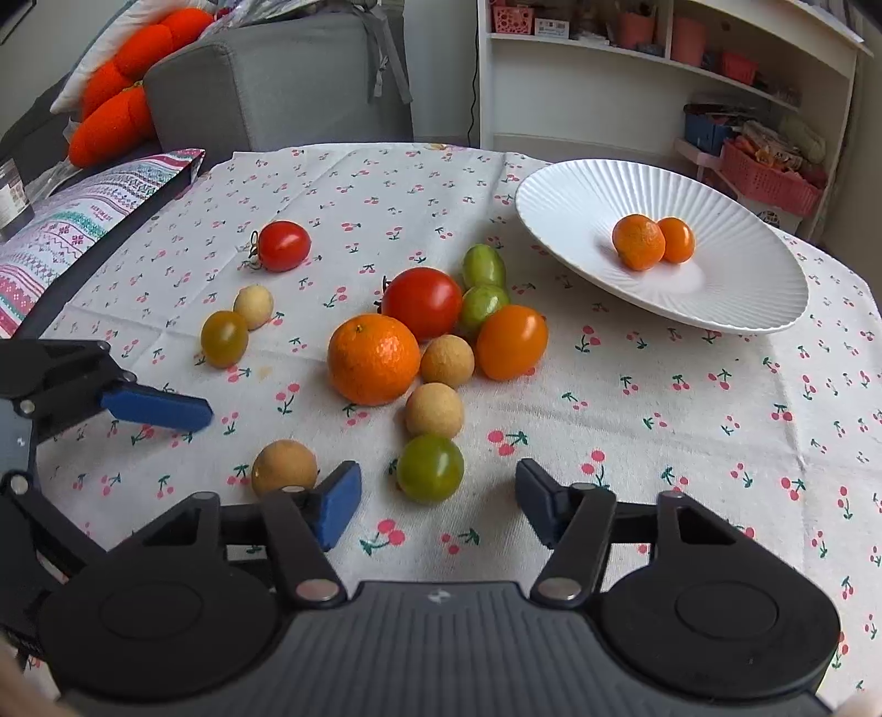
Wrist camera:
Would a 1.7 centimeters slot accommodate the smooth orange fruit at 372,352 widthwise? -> no
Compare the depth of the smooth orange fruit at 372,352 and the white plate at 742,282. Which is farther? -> the white plate
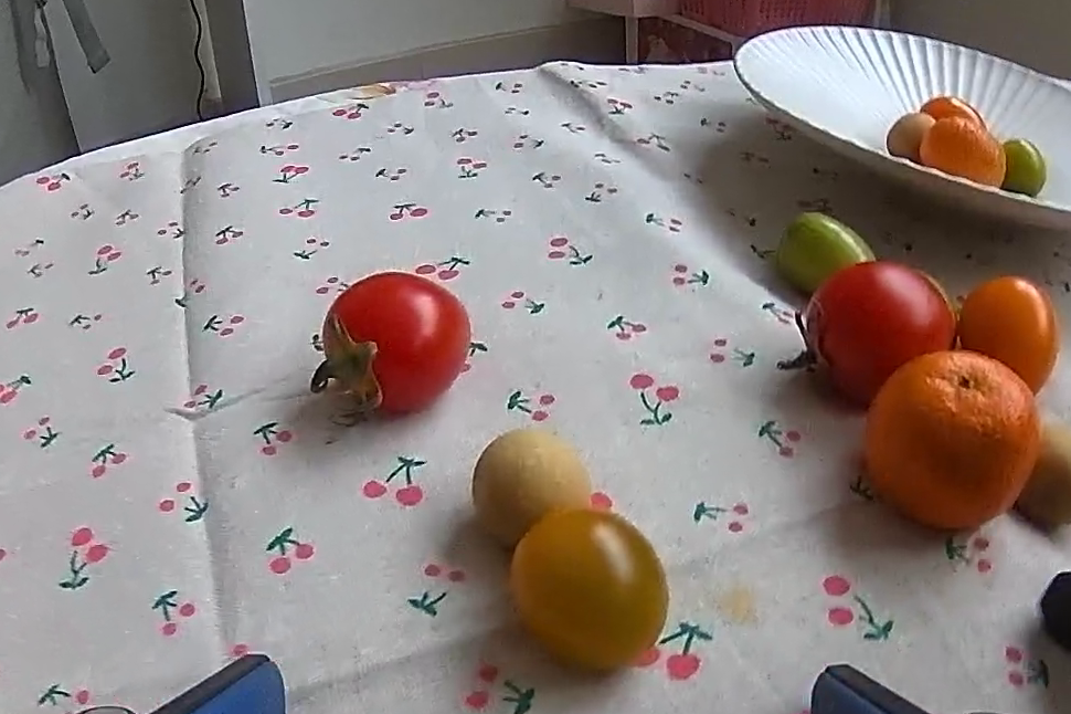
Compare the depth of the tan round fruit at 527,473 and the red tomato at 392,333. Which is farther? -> the red tomato
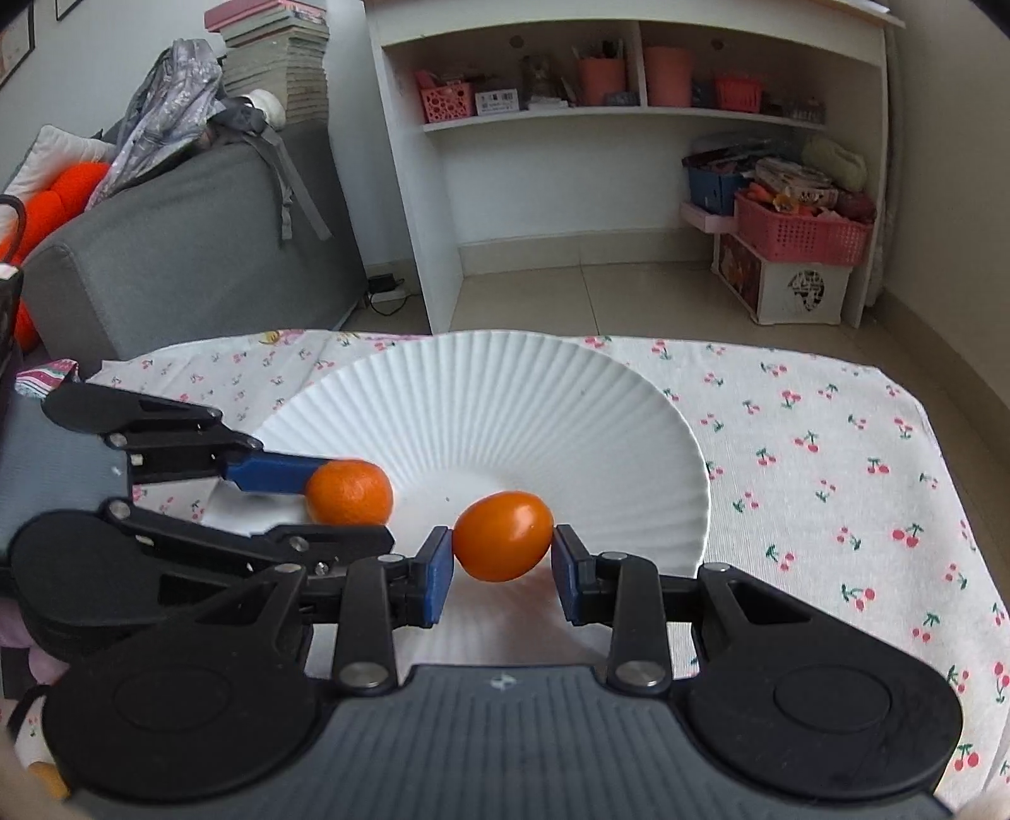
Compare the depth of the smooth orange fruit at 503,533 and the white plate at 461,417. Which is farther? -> the white plate
